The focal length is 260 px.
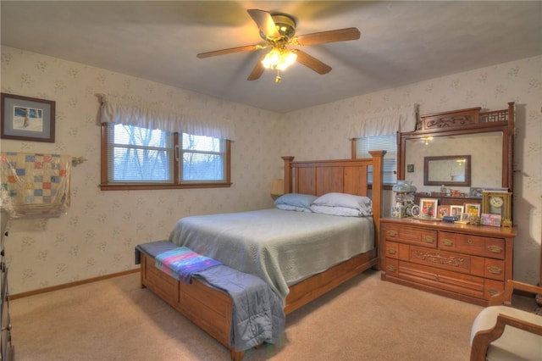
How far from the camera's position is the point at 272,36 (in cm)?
192

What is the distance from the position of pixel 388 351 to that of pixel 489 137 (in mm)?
2527

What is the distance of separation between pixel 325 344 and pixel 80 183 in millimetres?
2995

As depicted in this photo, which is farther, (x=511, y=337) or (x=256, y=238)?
(x=256, y=238)

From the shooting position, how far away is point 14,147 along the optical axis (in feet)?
8.52

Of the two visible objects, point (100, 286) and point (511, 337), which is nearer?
point (511, 337)

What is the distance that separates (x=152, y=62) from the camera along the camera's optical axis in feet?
9.42

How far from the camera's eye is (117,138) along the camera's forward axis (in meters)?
3.24

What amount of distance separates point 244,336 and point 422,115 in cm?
325

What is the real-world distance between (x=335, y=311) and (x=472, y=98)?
2.83 meters

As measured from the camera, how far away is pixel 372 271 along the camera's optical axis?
135 inches

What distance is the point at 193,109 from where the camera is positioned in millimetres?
3871

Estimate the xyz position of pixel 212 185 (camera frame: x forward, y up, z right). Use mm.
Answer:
(4090, -72, -901)

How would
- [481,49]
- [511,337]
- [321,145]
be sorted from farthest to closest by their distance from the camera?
[321,145] > [481,49] > [511,337]

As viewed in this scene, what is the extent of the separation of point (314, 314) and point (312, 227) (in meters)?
0.79

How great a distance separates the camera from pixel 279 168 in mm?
5156

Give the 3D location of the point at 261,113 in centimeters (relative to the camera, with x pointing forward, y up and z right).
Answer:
(479, 121, -18)

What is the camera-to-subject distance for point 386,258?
10.2 ft

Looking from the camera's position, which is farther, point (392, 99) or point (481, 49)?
point (392, 99)

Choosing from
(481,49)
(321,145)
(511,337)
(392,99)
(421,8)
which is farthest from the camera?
(321,145)

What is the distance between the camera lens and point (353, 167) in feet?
12.5

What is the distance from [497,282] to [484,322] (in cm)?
138

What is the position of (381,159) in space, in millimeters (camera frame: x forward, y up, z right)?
(3430, 270, 1440)
